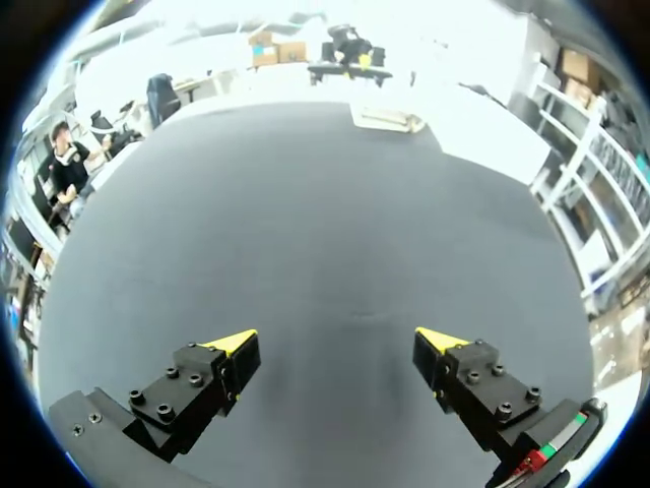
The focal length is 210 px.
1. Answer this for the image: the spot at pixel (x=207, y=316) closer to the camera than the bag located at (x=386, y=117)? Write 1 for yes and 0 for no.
1
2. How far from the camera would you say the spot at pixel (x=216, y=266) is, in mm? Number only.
224
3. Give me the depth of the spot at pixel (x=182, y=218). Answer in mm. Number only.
263
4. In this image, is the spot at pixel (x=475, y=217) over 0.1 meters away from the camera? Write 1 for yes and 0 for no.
1
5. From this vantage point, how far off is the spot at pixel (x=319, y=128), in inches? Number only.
17.0
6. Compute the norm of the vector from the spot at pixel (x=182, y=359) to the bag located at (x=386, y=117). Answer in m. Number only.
0.561
